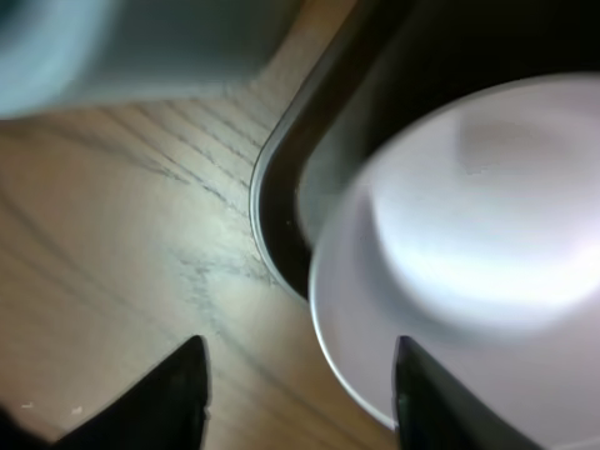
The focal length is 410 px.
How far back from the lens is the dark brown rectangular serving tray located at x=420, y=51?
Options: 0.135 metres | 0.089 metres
0.135 metres
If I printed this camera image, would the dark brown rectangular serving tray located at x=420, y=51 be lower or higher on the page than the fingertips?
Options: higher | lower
higher
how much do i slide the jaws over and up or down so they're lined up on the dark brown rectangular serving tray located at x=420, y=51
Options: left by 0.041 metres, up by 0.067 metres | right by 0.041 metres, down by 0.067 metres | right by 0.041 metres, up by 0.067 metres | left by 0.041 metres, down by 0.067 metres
right by 0.041 metres, up by 0.067 metres
